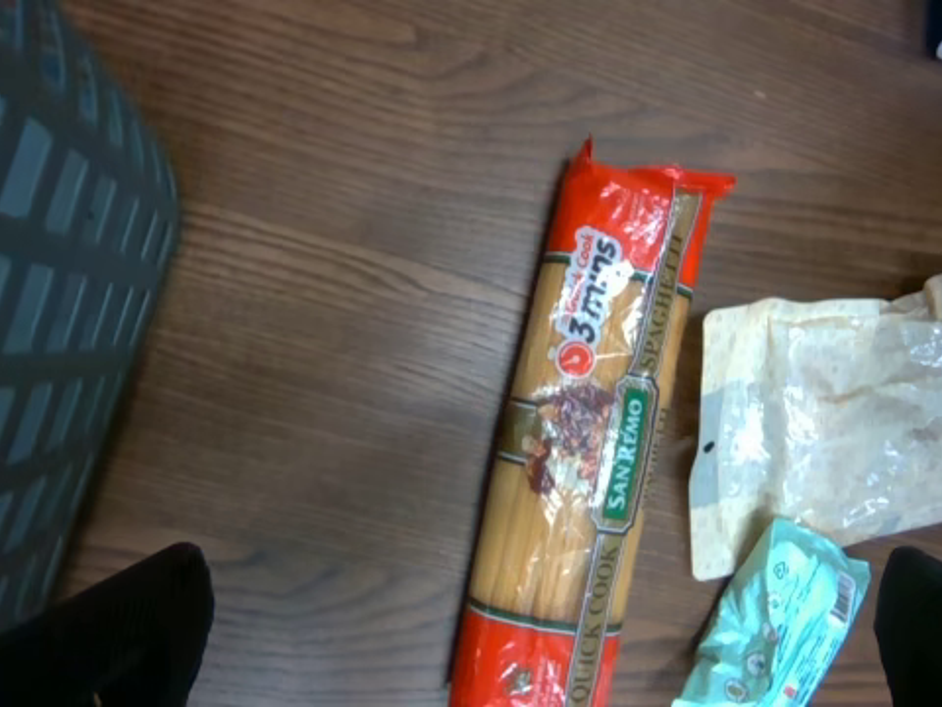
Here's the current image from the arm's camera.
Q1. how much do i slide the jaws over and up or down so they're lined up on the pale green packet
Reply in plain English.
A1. Relative to where the gripper currently aims, the pale green packet lies 14.0 centimeters right and 19.6 centimeters down.

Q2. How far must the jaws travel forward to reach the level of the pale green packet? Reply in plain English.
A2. The axial distance from the jaws to the pale green packet is 18.0 centimeters.

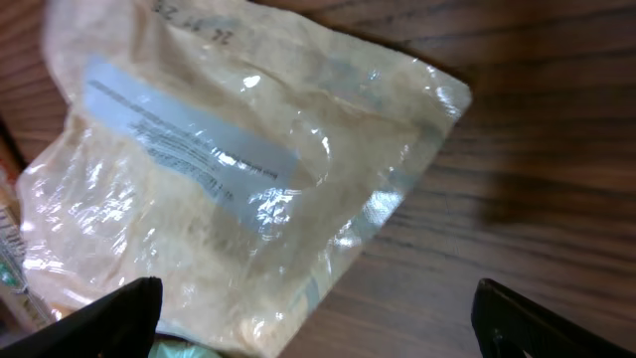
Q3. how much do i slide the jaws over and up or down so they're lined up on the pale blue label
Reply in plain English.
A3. Relative to where the gripper currently aims, the pale blue label lies 3.0 centimeters left and 2.1 centimeters up.

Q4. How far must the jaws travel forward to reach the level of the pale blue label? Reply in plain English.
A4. The axial distance from the jaws to the pale blue label is 4.7 centimeters.

